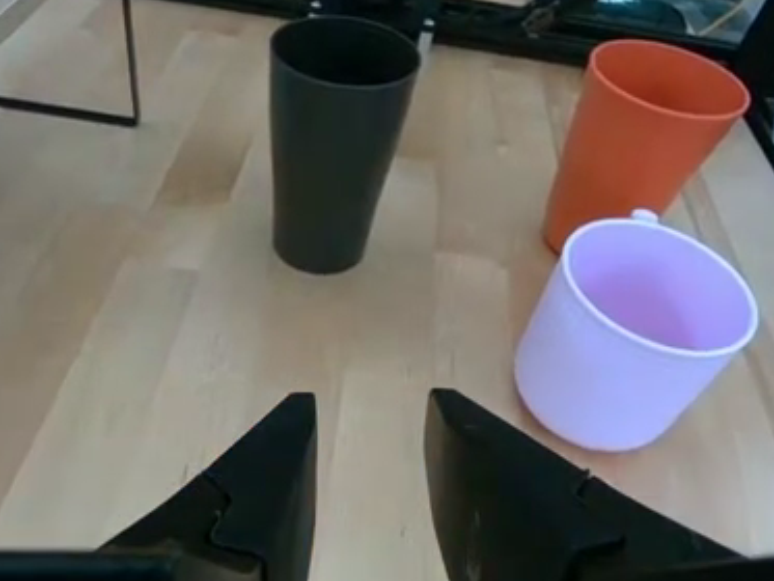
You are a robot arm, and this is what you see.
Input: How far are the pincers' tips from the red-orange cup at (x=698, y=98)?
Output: 0.380m
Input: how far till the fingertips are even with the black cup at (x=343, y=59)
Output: 0.302m
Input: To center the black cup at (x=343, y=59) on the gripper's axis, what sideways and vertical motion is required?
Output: Right 0.010m, then up 0.061m
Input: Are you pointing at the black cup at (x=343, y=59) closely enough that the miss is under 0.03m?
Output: No
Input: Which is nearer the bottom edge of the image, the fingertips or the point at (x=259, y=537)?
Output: The point at (x=259, y=537)
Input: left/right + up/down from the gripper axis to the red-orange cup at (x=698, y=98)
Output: Right 0.217m, then up 0.040m
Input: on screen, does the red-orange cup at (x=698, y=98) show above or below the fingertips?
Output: Above
